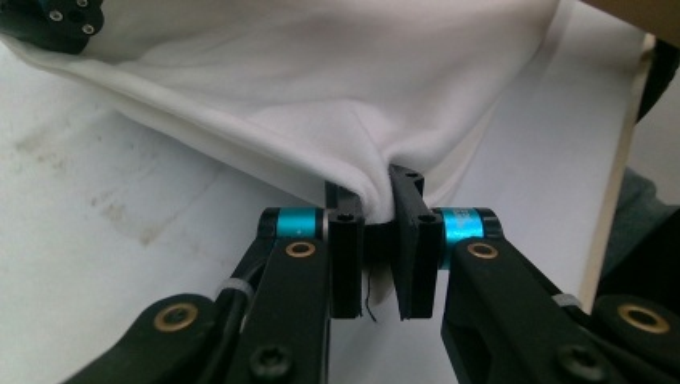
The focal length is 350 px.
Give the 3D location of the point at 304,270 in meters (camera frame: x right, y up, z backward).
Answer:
(-0.007, -0.015, -0.066)

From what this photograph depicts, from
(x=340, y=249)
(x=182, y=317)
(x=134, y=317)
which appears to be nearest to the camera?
(x=182, y=317)

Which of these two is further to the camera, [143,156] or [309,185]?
[143,156]

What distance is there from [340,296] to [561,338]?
4.6 centimetres

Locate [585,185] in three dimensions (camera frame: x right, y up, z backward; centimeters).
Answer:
(10.8, 0.3, -15.1)

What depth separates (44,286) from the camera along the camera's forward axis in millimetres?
112

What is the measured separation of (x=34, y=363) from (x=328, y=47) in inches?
6.71

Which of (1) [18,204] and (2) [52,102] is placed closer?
(1) [18,204]

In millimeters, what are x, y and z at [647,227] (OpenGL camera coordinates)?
(224, -26, -252)

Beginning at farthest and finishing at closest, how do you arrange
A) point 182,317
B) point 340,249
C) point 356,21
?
point 356,21, point 340,249, point 182,317

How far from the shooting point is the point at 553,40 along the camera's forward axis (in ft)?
0.707

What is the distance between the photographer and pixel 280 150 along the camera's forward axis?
99mm

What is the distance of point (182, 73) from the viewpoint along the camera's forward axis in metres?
0.155

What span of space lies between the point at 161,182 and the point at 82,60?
1.96 inches

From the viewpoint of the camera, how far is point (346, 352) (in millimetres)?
110

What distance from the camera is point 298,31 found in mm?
183

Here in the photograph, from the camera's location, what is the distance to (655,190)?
28.0cm

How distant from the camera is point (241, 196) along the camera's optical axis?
0.447 ft

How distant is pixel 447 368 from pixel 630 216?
0.792 feet

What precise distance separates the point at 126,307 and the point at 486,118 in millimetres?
170

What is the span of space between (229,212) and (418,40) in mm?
140

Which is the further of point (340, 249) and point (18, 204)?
point (18, 204)

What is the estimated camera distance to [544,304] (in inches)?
2.27
